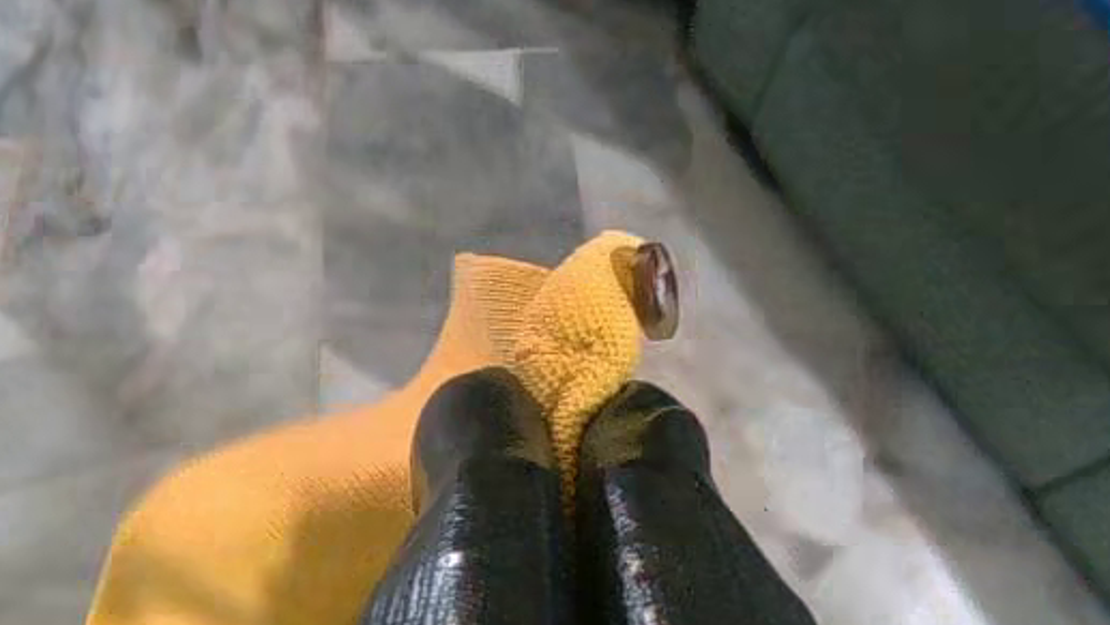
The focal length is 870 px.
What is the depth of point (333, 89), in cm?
103.3
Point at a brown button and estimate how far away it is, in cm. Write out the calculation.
Location: (653, 271)
Endpoints: (652, 243), (657, 339)
Apparent span = √((657 - 652)² + (339 - 243)²) = 96 px
True span ≈ 1.0 cm
Distance = focal length × true span / apparent span = 870 × 1.0 / 96 = 9.1 cm
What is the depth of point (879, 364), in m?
1.00
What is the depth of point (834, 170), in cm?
94.6
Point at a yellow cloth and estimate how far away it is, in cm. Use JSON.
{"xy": [310, 486], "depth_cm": 12.1}
